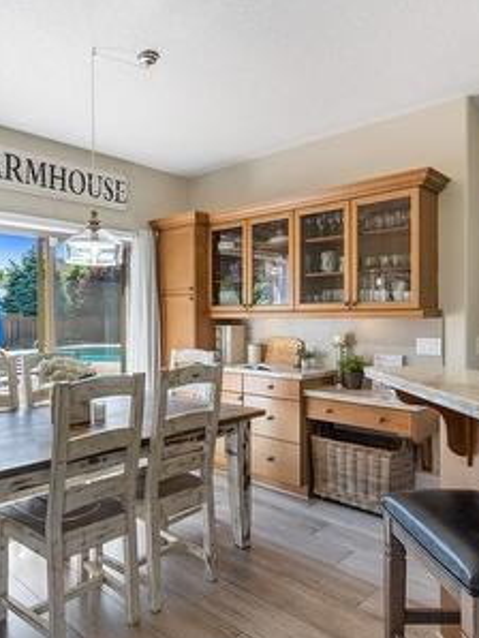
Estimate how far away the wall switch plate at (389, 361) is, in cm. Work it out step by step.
Edges: (373, 359), (405, 361)
Real size ≈ 22.6 cm
Size in the image = √((405 − 373)² + (361 − 359)²) = 32 px
Focal length ≈ 500 px
Depth = focal length × real size ÷ size in the image = 500 × 22.6 ÷ 32 = 353.1 cm
